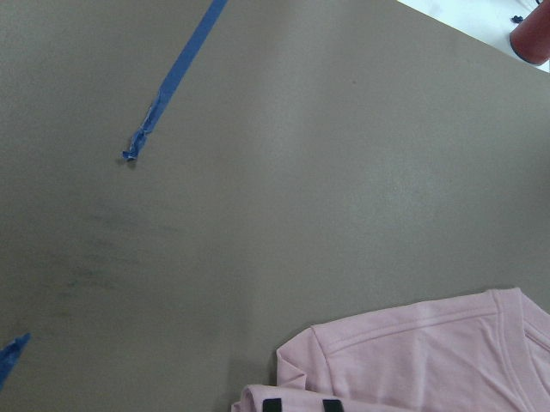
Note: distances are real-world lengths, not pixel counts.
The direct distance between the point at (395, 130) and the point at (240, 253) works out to 15.9 cm.
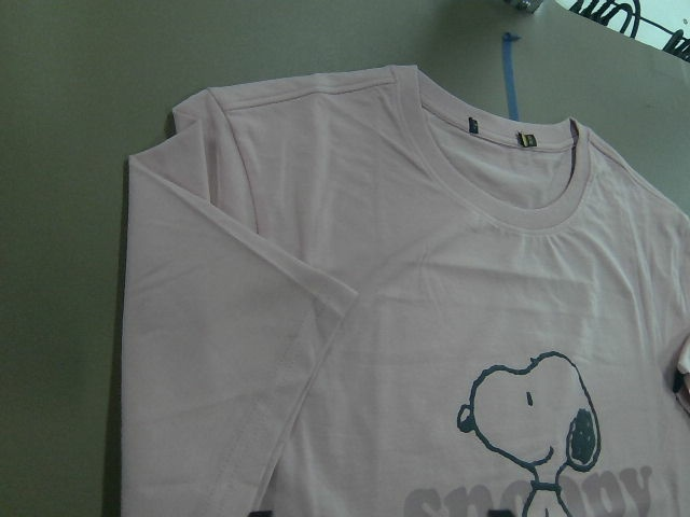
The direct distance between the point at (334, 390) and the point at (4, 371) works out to 15.2 cm.
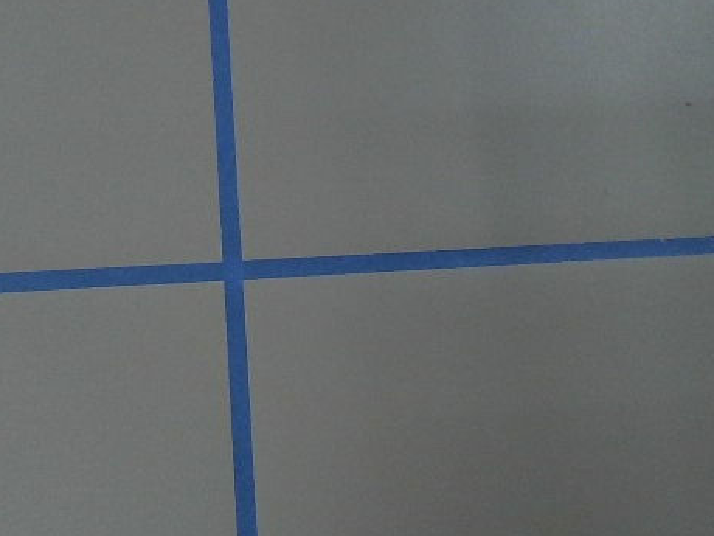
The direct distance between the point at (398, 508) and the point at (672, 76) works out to 28.2 cm.
